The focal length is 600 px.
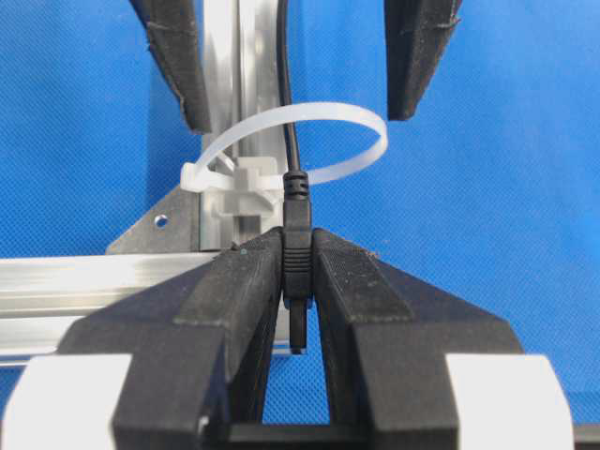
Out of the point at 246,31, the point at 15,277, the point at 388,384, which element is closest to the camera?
the point at 388,384

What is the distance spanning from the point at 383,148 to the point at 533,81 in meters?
0.119

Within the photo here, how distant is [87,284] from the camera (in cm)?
17.7

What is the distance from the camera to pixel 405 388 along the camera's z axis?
0.215ft

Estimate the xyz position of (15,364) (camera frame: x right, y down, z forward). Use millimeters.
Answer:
(-82, 43, 177)

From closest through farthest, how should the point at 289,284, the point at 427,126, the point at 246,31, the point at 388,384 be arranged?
the point at 388,384, the point at 289,284, the point at 246,31, the point at 427,126

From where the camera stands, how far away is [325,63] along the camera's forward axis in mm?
245

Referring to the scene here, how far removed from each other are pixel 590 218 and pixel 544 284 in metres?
0.035

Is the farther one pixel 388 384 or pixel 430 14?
pixel 430 14

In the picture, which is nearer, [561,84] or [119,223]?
[119,223]

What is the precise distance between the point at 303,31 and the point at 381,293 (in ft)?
0.601

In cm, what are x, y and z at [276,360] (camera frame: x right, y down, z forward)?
(-0.4, 4.7, 20.0)

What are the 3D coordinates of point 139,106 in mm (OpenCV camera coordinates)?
(-59, -45, 232)

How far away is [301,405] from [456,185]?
101 millimetres

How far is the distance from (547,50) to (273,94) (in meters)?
0.128

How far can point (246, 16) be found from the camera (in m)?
0.217

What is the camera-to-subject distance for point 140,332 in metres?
0.074

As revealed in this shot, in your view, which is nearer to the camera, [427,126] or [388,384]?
[388,384]

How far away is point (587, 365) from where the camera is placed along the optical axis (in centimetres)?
20.6

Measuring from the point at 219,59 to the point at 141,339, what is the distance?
153 mm

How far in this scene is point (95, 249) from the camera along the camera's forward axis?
0.210 m

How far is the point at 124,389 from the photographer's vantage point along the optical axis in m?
0.066

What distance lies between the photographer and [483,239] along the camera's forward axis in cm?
22.1
